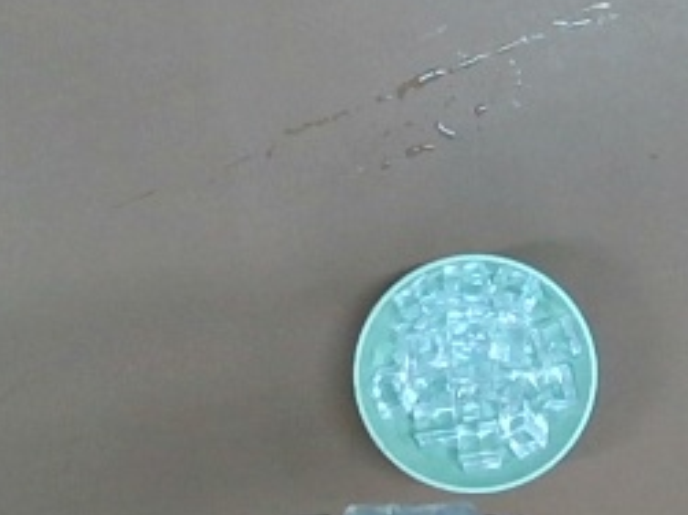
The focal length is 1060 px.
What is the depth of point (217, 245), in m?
0.631
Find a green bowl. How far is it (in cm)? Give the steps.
Location: (472, 406)
Edge pixels: (354, 373), (596, 373)
Apparent size = 596 - 354 = 242 px
Actual size: about 13.5 cm
Distance from the camera = focal length * actual size / apparent size = 1060 * 13.5 / 242 = 59.1 cm
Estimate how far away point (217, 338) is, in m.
0.636
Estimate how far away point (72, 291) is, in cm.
63.2
